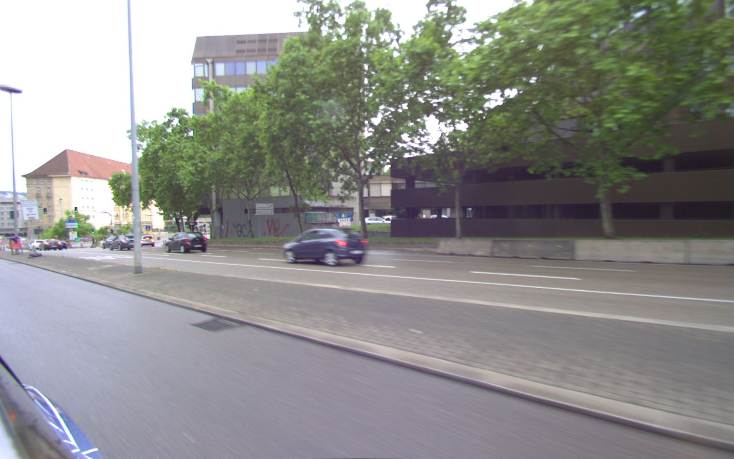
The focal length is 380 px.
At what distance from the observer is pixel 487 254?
711 inches

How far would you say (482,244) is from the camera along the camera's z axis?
60.7ft

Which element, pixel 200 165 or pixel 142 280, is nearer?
pixel 142 280

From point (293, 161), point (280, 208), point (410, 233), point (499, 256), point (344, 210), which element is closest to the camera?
point (499, 256)

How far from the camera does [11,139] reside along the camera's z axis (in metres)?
28.9

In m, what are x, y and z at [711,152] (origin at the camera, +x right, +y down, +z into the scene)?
(20.07, -4.25, 21.88)

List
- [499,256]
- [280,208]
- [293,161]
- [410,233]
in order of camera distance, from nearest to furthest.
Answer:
[499,256] < [293,161] < [410,233] < [280,208]

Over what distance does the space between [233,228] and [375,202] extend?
19.9m

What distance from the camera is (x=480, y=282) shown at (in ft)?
30.2

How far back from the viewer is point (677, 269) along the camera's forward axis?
1140cm

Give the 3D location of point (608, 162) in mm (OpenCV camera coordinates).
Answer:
(10878, -2803, 16806)

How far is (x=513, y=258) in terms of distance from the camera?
16802mm

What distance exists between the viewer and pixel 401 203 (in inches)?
1304

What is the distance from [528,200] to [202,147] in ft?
107

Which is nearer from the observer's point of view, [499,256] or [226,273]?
[226,273]

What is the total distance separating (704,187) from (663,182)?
1.75 meters

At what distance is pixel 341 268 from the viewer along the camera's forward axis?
13723 mm

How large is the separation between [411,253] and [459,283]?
40.8 ft

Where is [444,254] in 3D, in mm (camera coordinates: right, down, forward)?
(4379, 1356, 19980)

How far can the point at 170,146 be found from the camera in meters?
41.7

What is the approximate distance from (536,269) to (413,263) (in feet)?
15.0

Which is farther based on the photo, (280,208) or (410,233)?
(280,208)

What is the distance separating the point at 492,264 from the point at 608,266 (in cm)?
363
